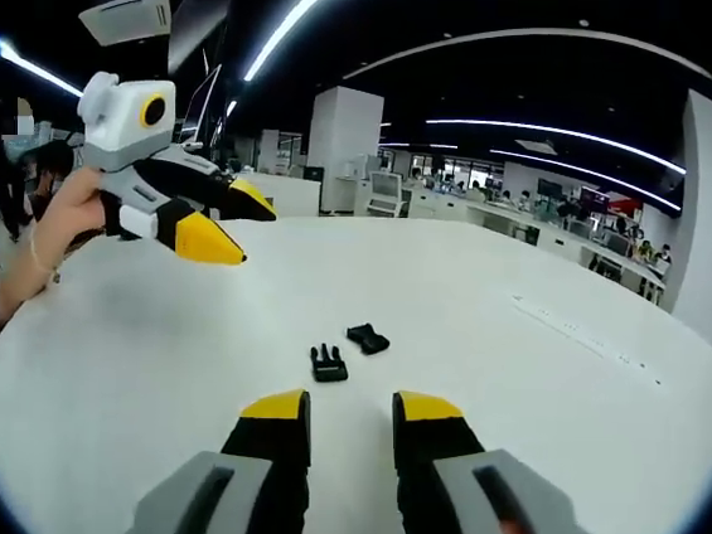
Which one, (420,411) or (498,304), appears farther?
(498,304)

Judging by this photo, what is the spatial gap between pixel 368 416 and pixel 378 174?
11.679ft

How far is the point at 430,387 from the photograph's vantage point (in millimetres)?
149

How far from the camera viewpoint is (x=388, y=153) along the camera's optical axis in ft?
18.46

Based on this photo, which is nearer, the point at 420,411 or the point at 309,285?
the point at 420,411

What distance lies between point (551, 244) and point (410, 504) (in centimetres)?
232.9

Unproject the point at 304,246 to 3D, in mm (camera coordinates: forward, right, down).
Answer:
(401, -79, -32)

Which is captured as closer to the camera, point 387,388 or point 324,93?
point 387,388

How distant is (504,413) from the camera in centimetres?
12.5

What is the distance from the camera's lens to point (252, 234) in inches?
17.18

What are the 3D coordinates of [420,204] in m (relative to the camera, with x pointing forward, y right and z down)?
(3.039, 0.759, -0.744)

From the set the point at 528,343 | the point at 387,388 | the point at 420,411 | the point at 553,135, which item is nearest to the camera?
the point at 420,411

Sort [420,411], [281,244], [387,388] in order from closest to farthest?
[420,411], [387,388], [281,244]

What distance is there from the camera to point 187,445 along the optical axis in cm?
8.7

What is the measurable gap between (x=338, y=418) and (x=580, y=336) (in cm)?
27.6

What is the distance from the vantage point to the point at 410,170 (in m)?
5.50

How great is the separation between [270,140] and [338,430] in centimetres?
610.4

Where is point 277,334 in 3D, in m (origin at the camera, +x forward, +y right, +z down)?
(0.186, -0.058, 0.049)

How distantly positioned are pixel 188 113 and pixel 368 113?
14.656ft

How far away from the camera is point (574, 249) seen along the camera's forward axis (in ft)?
5.24

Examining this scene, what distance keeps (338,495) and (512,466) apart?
0.07 meters

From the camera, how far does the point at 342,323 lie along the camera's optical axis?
0.690 feet

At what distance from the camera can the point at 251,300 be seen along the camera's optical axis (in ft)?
0.74
